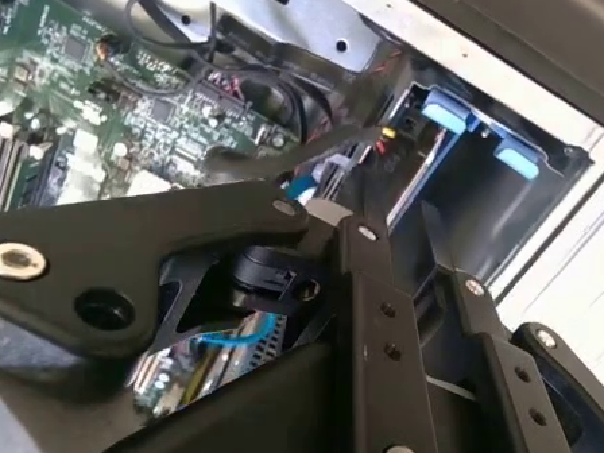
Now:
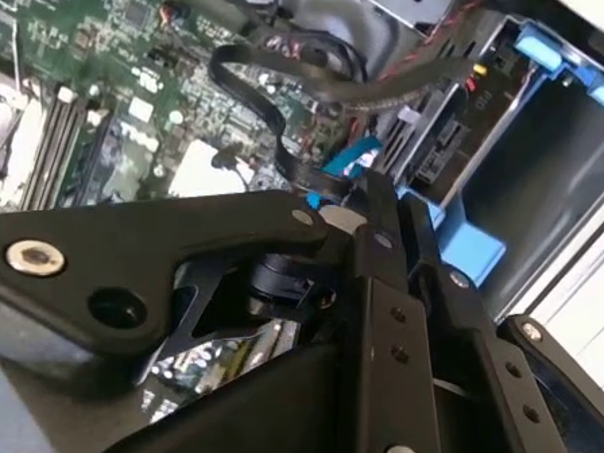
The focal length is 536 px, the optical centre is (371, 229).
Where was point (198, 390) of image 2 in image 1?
[157, 411]
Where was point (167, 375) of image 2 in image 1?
hidden
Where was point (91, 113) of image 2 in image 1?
[32, 148]
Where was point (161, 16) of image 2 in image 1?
[98, 53]
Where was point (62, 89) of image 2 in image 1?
[2, 124]
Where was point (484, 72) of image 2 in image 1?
[393, 135]
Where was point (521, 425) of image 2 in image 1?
on the gripper
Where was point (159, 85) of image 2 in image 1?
[102, 118]
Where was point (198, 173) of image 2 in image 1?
hidden
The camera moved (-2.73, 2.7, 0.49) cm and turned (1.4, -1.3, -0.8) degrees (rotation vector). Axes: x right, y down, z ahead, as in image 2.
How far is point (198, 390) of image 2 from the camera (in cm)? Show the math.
Match in image 1: (157, 411)
Lens distortion: small
Corrected for the turn = (157, 411) rotated by (-1.4, 1.3, 0.8) degrees = (167, 421)
Parallax in x = 167 - 198 = -31 px
Pixels from centre = 167 - 371 = -204 px
Depth = (focal length × move right - pixels from centre × move ahead) / parallax = (536 × (-2.73) - (-204) × 0.49) / (-31) = (-1463.28 - (-99.96)) / (-31) = -1363.32 / (-31) = 44.0 cm
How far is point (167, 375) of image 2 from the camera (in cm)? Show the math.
Match in image 1: hidden, so can't triangulate
Depth ≈ 42.7 cm
